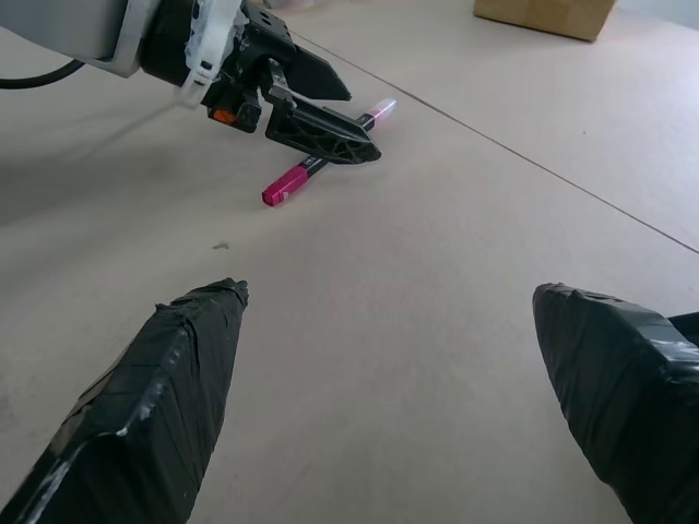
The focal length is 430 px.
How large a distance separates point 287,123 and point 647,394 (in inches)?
8.37

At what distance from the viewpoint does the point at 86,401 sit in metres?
0.06

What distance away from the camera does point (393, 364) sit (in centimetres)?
18.5

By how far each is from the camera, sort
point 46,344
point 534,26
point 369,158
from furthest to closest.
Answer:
point 534,26 > point 369,158 > point 46,344

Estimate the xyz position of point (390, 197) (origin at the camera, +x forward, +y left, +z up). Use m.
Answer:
(0.260, -0.028, 0.040)

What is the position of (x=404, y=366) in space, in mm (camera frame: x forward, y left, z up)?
(184, -26, -44)

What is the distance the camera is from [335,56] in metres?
0.39

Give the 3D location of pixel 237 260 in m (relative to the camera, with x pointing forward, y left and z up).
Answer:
(0.224, 0.055, 0.001)

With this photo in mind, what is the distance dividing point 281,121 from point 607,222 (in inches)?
7.66

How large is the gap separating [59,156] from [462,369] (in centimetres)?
28.1

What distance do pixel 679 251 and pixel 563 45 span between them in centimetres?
29.6

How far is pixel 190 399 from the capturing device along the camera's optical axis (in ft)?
0.23

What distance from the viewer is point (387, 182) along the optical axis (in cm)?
26.9

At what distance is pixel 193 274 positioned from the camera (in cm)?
21.7

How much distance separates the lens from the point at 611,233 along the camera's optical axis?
9.51 inches

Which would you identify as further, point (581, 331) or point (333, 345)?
point (333, 345)

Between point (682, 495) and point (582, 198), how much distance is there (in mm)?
235

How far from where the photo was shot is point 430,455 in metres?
0.16

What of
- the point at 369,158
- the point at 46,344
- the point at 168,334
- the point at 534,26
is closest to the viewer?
the point at 168,334

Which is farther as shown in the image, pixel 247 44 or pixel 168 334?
pixel 247 44

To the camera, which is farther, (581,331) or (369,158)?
(369,158)

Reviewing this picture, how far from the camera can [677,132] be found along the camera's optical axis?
0.31 m

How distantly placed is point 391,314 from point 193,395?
140mm
